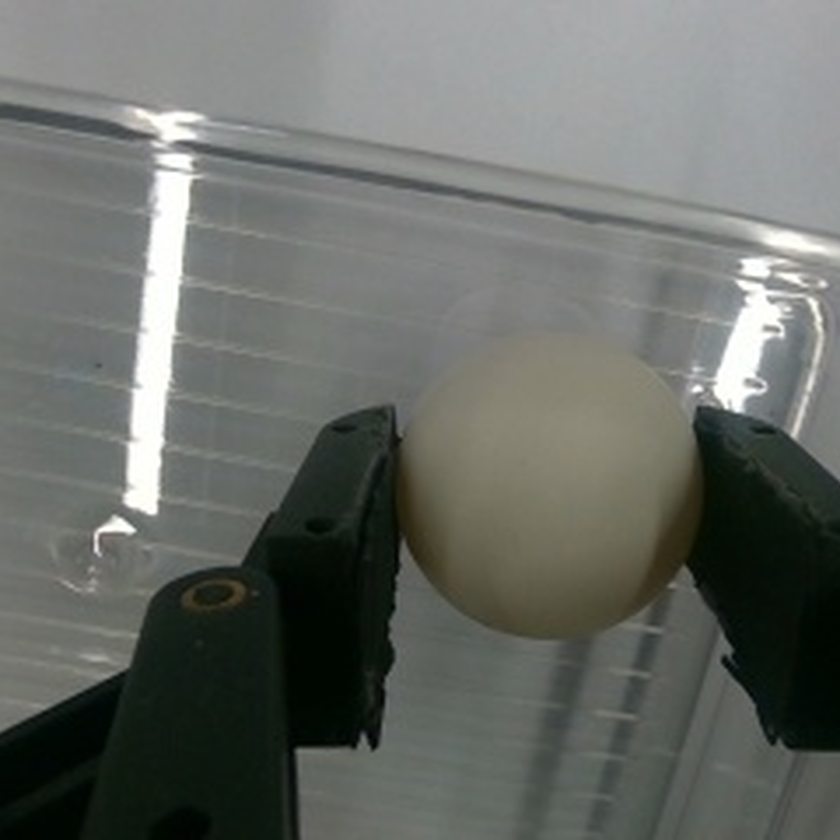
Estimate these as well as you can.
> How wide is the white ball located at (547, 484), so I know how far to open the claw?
36mm.
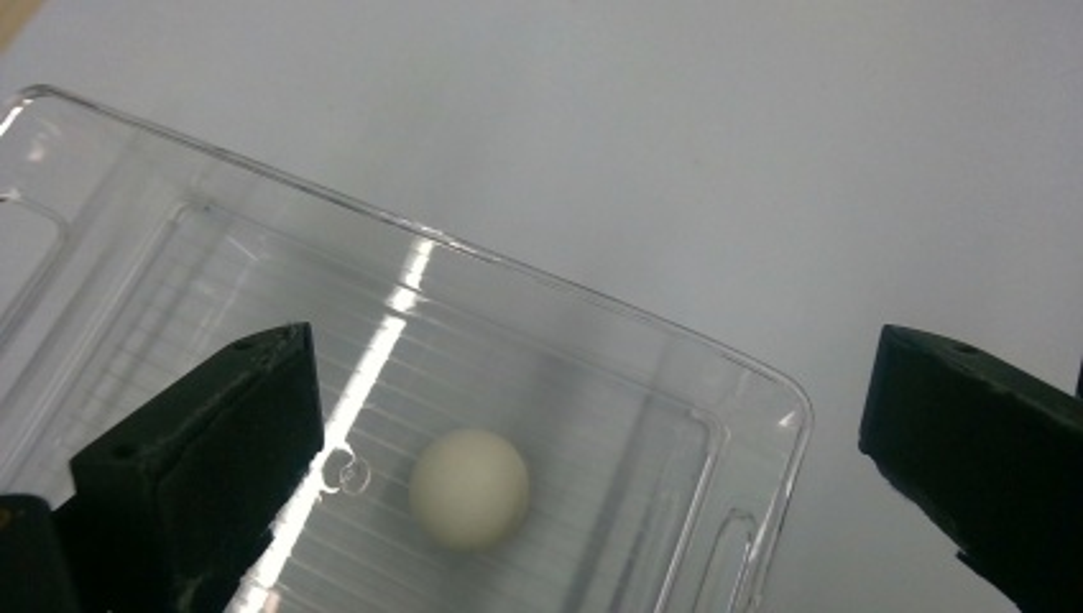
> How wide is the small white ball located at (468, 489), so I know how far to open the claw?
43mm.
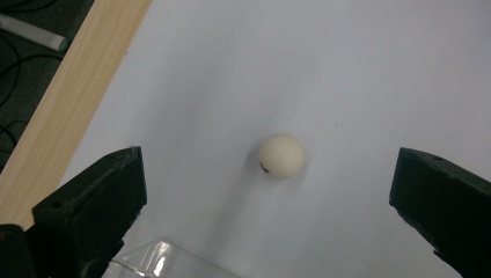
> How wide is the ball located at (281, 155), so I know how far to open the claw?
41mm.
